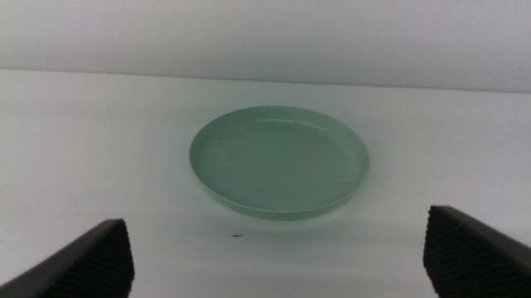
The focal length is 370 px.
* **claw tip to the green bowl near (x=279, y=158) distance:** 0.30 m
